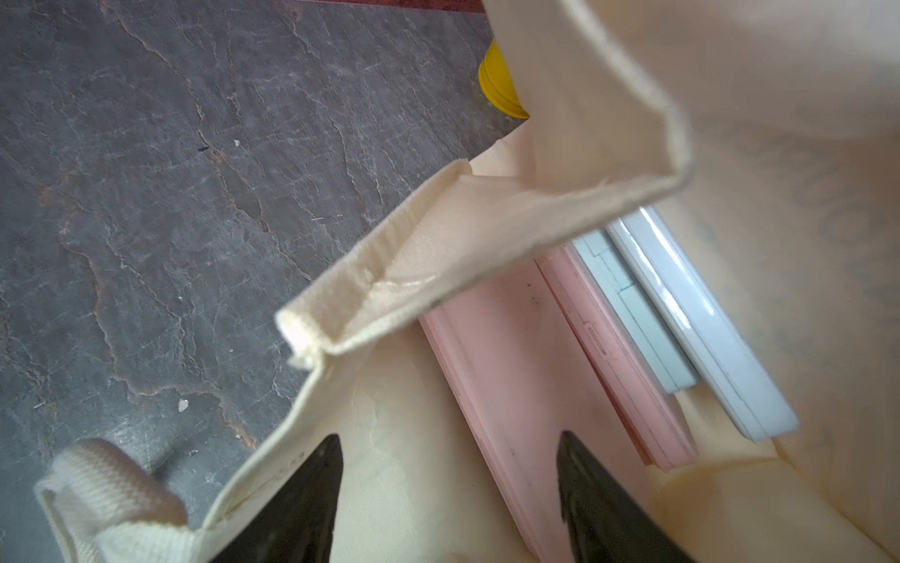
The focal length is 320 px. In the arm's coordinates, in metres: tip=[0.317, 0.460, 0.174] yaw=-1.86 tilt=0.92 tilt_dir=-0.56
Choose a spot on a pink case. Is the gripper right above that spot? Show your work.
Pink case: pixel (651, 411)
Where the gripper would land: (375, 437)
Gap right in the picture ≈ 0.197 m
Gap up in the picture ≈ 0.018 m
Picture right, in the arm's axes = (cos(yaw), sin(yaw)) = (cos(-1.86), sin(-1.86)) = (-0.285, -0.958)
Picture up, in the arm's axes = (-sin(yaw), cos(yaw)) = (0.958, -0.285)
Move = gap right × picture right + gap up × picture up = 0.197 × (-0.285, -0.958) + 0.018 × (0.958, -0.285) = (-0.039, -0.194) m
Goal = tip + move = (0.317, 0.460) + (-0.039, -0.194) = (0.278, 0.266) m
Length of the move = √((-0.039)² + (-0.194)²) = 0.198 m
Lined up (within 0.02 m)? 0.198 ≥ 0.02, so no
